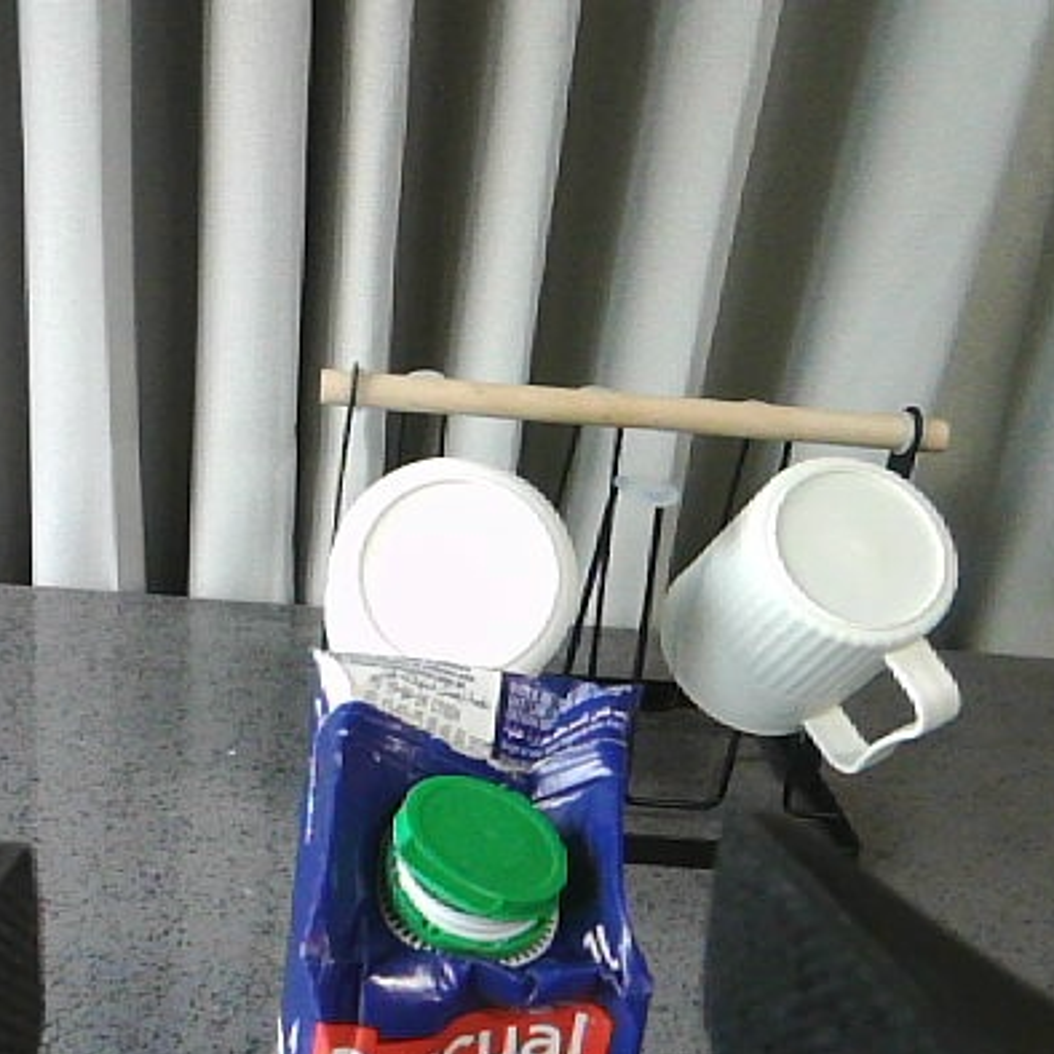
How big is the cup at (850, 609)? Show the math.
Physical span ≈ 11.0 cm
Endpoints: (737, 730), (937, 517)
Span in the image = √((937 - 737)² + (730 - 517)²) = 292 px
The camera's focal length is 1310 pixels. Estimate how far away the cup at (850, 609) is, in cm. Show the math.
Distance = focal length × physical span / span in the image = 1310 × 11.0 / 292 = 49.3 cm
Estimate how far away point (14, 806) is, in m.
0.530
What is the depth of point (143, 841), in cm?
51.7
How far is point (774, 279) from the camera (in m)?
0.666
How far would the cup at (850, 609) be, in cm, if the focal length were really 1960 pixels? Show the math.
Distance = focal length × physical span / span in the image = 1960 × 11.0 / 292 = 73.8 cm
